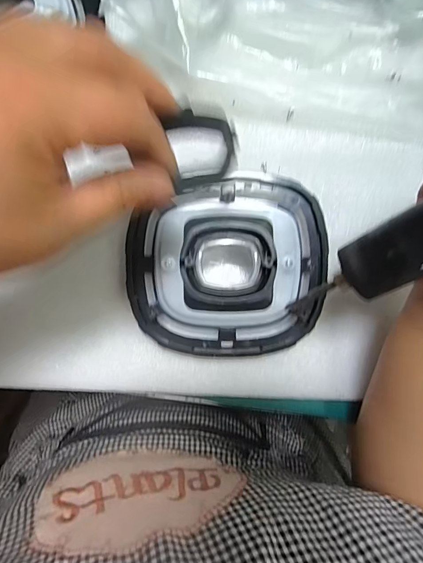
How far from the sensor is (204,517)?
188mm

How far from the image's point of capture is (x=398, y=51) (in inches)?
10.57

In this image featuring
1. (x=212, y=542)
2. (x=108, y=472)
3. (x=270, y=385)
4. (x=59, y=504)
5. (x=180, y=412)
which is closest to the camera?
(x=212, y=542)

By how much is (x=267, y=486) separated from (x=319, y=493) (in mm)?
29

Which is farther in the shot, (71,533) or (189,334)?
(189,334)

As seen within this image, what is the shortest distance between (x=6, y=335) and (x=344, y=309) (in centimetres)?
25.4

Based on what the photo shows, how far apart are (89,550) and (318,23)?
0.374 meters

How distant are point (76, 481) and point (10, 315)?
0.126m

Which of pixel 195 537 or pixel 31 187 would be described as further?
pixel 195 537

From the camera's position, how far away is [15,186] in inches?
4.49

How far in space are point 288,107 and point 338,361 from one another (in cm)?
19.7

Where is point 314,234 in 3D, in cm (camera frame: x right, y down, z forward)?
(7.5, -3.4, 25.6)

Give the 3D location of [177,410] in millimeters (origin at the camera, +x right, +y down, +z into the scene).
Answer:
(-34, 130, 358)

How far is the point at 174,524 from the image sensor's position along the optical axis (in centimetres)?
18.6

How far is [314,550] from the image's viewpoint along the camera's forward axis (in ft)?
0.558

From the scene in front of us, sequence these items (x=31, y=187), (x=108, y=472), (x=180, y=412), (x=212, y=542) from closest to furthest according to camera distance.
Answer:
1. (x=31, y=187)
2. (x=212, y=542)
3. (x=108, y=472)
4. (x=180, y=412)

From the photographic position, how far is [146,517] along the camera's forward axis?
19.1 centimetres

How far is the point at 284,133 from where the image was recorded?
0.888 ft

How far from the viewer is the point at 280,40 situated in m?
0.274

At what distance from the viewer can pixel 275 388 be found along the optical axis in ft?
0.879

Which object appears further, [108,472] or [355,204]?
[355,204]

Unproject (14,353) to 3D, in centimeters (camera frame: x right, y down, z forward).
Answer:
(-14.5, 5.3, 26.4)

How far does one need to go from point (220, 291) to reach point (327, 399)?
12.1 centimetres
